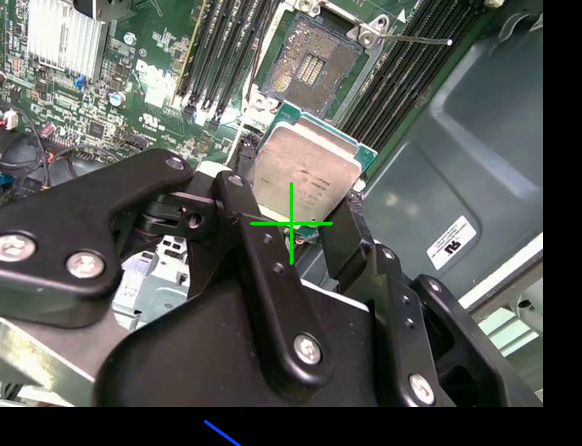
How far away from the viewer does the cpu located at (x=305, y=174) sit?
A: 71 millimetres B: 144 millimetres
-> B
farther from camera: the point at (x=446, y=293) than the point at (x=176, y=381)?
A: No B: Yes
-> B
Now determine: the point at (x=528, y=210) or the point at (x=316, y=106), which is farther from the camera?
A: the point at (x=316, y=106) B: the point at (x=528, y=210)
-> A
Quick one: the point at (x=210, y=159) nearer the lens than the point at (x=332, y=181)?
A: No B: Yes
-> A
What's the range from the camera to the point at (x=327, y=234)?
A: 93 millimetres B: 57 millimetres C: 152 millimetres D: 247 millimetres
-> C
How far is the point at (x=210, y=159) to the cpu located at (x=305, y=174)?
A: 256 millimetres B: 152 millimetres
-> B
